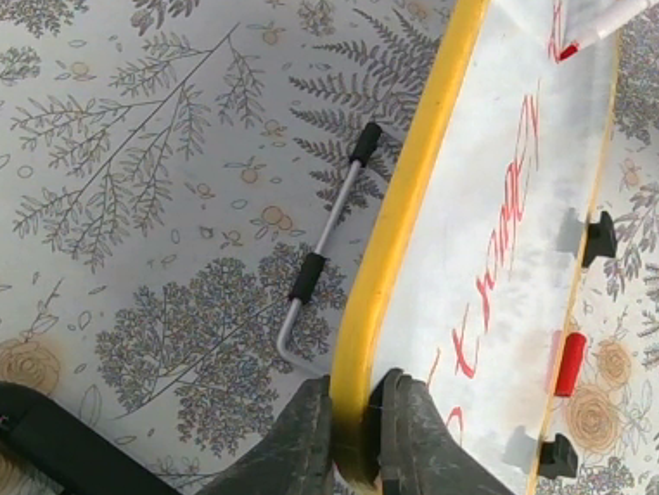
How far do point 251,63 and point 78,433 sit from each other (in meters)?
0.220

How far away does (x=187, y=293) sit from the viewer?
1.190ft

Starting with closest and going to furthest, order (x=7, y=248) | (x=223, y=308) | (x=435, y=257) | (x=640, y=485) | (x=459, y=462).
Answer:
(x=459, y=462), (x=435, y=257), (x=7, y=248), (x=223, y=308), (x=640, y=485)

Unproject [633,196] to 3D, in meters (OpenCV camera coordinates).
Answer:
(0.212, -0.035, 0.506)

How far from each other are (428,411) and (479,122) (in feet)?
0.288

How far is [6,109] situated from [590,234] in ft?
1.087

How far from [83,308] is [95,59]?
129 mm

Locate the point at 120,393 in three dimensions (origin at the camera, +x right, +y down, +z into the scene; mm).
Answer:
(-93, 66, 335)

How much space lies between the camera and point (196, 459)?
13.25 inches

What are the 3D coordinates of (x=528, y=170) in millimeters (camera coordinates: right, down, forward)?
(67, -25, 247)

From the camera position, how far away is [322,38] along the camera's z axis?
1.468 feet

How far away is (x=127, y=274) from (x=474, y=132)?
0.733 ft

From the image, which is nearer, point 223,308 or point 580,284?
point 223,308

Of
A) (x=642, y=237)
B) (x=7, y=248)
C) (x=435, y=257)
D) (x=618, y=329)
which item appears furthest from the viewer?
(x=642, y=237)

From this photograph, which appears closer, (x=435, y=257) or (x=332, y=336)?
(x=435, y=257)

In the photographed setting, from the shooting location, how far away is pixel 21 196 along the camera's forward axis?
349 mm

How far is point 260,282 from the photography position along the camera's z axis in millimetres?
379

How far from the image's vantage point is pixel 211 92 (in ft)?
1.331

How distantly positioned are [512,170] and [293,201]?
0.633ft

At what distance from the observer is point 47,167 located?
14.10 inches

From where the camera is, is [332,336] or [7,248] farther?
[332,336]

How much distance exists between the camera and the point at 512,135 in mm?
221

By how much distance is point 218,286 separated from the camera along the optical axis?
37.0cm
